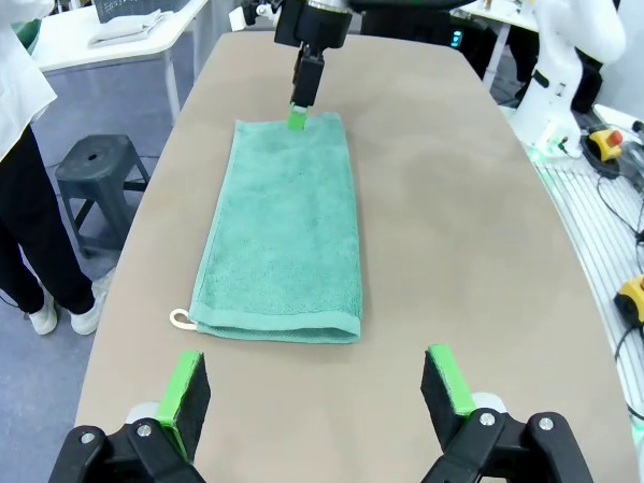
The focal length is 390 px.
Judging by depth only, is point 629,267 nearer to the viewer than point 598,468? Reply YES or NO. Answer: NO
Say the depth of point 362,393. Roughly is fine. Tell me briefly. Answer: Depth: 0.34 m.
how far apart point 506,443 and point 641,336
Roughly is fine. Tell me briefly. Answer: Estimated: 0.73 m.
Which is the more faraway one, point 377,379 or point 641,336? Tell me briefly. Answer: Looks like point 641,336.
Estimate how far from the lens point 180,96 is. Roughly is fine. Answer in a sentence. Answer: It's about 2.21 m away.
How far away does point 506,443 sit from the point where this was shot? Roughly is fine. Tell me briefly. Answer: About 0.09 m from the camera.
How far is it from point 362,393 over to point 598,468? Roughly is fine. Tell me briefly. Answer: ~0.28 m
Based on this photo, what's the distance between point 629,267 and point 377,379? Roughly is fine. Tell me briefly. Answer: 0.69 m or so.
